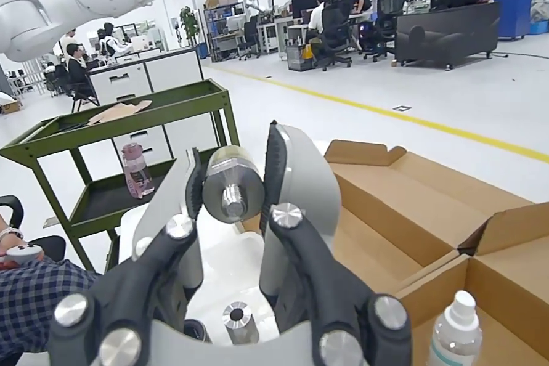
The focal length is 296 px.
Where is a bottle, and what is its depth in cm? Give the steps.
Position in the image: (451, 344)
Edge pixels: (431, 339), (480, 349)
Apparent size = √((480 − 431)² + (349 − 339)²) = 50 px
Physical size ≈ 3.9 cm
Distance from the camera = focal length × physical size ÷ apparent size = 296 × 3.9 ÷ 50 = 23.1 cm
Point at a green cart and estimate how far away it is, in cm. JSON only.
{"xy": [131, 126], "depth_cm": 93.2}
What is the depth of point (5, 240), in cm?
67.9
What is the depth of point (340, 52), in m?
4.54
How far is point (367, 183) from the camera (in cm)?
53.6
